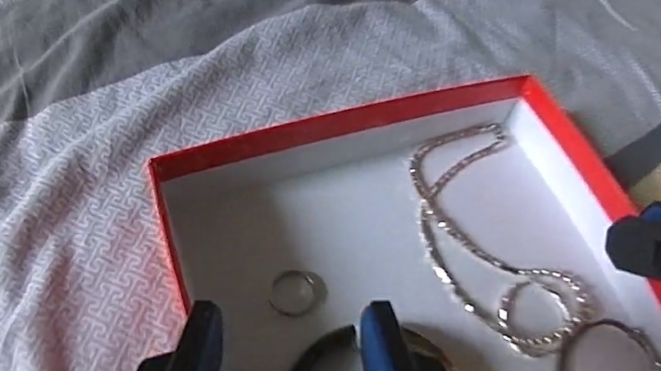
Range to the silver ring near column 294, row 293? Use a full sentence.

From the lens, the silver ring near column 294, row 293 is about 20.9 centimetres away.

